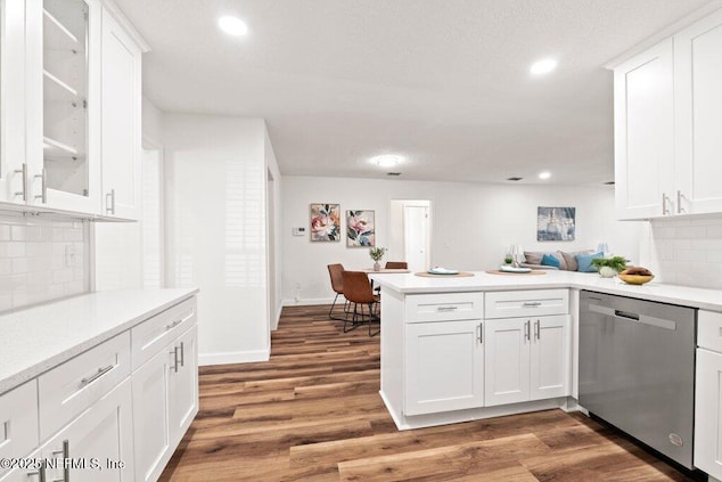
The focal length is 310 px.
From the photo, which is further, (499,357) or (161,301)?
(499,357)

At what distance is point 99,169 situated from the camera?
1560 mm

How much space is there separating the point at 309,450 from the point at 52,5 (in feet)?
8.03

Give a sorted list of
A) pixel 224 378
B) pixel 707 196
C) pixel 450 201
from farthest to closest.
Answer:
pixel 450 201, pixel 224 378, pixel 707 196

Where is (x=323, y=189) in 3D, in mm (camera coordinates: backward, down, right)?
(-6011, -993, -714)

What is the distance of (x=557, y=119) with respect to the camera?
10.4 ft

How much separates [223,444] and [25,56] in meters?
2.03

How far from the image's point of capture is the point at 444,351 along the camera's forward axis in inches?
77.8

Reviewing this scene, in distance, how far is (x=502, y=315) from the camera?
2.06 metres

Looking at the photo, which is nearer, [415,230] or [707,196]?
[707,196]

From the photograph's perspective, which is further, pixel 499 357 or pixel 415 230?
pixel 415 230

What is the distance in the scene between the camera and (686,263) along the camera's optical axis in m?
2.04

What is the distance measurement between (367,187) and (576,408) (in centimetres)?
482

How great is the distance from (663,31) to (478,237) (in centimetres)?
526

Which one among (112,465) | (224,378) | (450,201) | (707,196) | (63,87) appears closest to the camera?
(112,465)

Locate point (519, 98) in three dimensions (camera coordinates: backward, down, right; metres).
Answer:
(-2.69, -1.24, 1.39)

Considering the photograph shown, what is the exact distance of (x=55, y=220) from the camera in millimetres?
1630

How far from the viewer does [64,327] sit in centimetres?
108

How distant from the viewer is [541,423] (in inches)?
80.1

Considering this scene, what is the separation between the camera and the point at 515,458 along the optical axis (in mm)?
1700

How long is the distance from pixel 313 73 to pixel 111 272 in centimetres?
212

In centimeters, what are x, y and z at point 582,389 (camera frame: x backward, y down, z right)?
(-208, 100, 150)

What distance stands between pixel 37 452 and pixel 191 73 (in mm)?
2341
